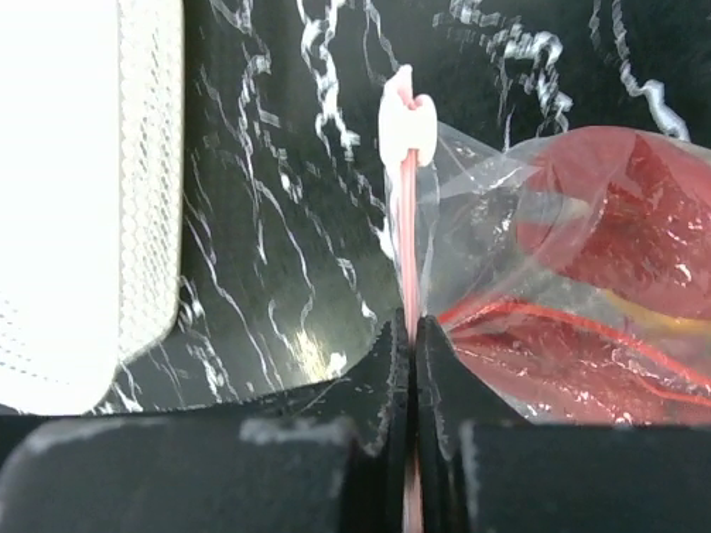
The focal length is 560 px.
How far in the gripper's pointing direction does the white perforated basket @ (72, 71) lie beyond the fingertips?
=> 0.302 meters from the fingertips.
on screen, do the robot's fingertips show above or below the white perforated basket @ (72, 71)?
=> The robot's fingertips appear below the white perforated basket @ (72, 71) in the picture.
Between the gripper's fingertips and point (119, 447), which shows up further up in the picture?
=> The gripper's fingertips are further up in the picture.
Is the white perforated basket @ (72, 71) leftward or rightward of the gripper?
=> Pretty sure it's left.
